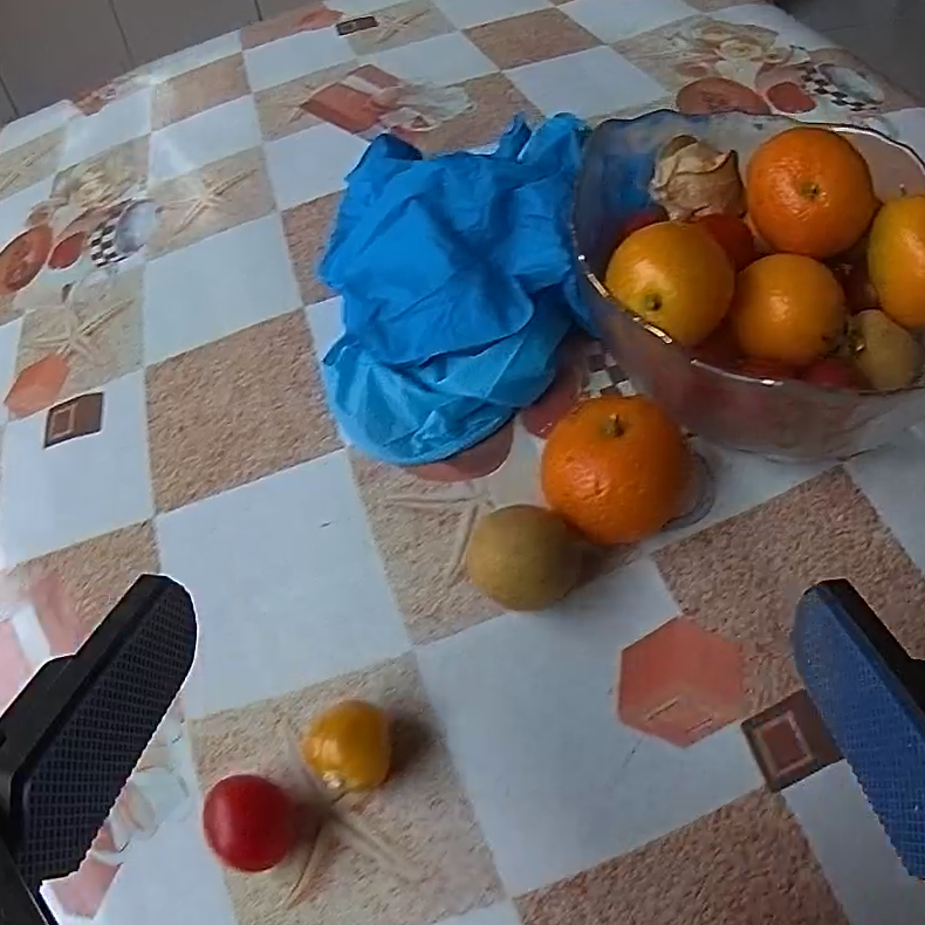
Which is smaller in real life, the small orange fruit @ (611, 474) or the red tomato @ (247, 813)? the red tomato
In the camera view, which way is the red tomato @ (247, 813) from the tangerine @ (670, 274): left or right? left
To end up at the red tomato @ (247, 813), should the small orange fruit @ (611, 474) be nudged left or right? left
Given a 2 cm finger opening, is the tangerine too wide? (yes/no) yes
